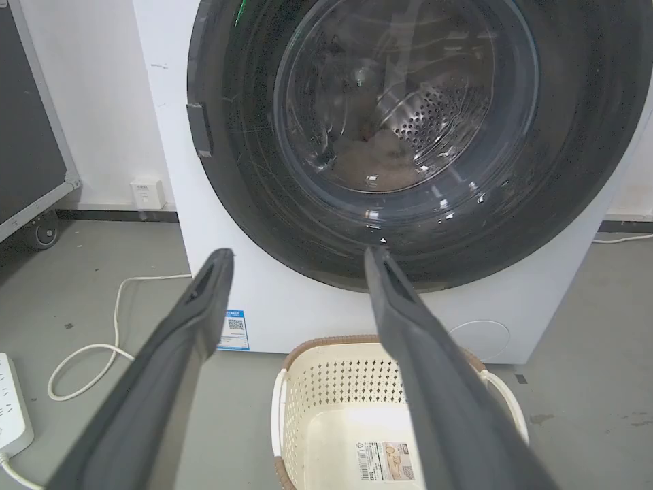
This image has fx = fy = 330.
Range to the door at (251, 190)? 16.8 in
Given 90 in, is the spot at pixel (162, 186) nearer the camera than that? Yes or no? yes
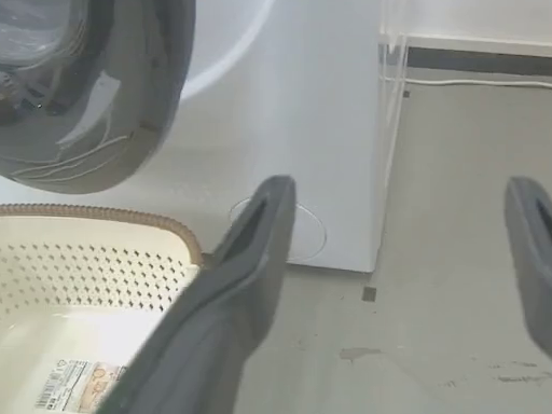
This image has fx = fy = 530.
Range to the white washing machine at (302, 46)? 17.4 in
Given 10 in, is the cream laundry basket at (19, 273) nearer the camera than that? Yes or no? no
